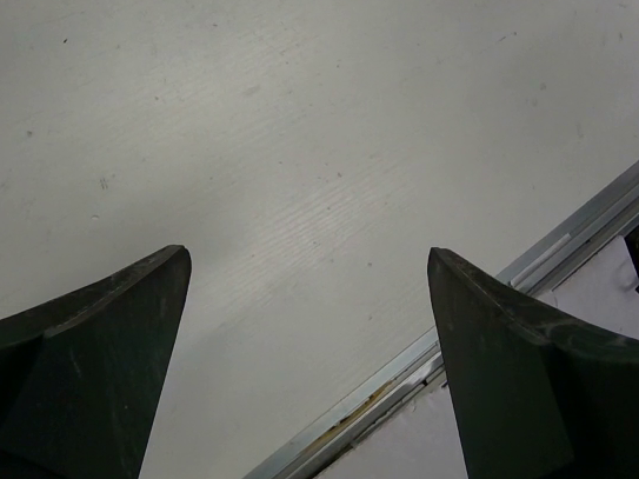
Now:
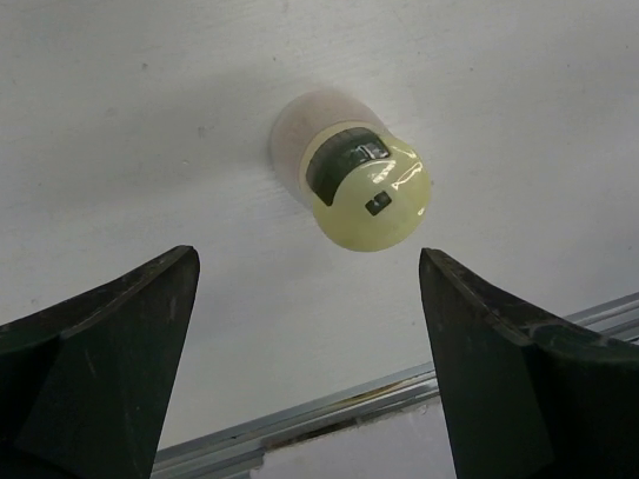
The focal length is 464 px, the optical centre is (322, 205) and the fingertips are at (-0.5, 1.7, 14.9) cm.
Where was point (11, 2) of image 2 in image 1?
out of view
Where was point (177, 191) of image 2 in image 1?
[94, 249]
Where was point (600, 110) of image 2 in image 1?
[459, 75]
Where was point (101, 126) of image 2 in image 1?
out of view
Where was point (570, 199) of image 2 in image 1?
[465, 158]
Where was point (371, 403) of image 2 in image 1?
[359, 421]
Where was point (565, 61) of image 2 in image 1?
[413, 42]
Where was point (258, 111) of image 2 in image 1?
[154, 150]
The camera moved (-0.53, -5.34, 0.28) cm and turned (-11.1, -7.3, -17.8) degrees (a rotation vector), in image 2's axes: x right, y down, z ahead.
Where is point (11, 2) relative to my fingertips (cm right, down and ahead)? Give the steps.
In image 1: out of view, so can't triangulate
Estimated depth ≈ 22.5 cm
Right of the camera ≈ -15.4 cm
Down from the camera ≈ -10.0 cm
From the fingertips = (right, down, depth) − fingertips = (-15.4, -10.0, 22.5) − (-0.5, 1.7, 14.9) = (-14.9, -11.7, 7.6) cm
Would closing now pinch that exact spot? no
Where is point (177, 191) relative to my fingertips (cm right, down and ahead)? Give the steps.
In image 1: (94, 249)
Lens distortion: small
Without the rotation = (94, 249) rotated by (11.1, 7.3, 17.8) degrees = (171, 100)
Disparity in y = 100 − 191 = -91 px
Pixels from centre = 100 − 205 = -105 px
Depth = (focal length × move down − pixels from centre × move ahead) / disparity = (464 × (-5.34) − (-105) × 0.28) / (-91) = (-2477.76 − (-29.4)) / (-91) = -2448.36 / (-91) = 26.9 cm
Right of the camera = (x − centre x) × depth / focal length = (177 − 322) × 26.9 / 464 = -8.4 cm
Down from the camera = (y − centre y) × depth / focal length = (191 − 205) × 26.9 / 464 = -0.8 cm
From the fingertips = (right, down, depth) − fingertips = (-8.4, -0.8, 26.9) − (-0.5, 1.7, 14.9) = (-7.9, -2.5, 12.0) cm
Would closing now pinch that exact spot? no
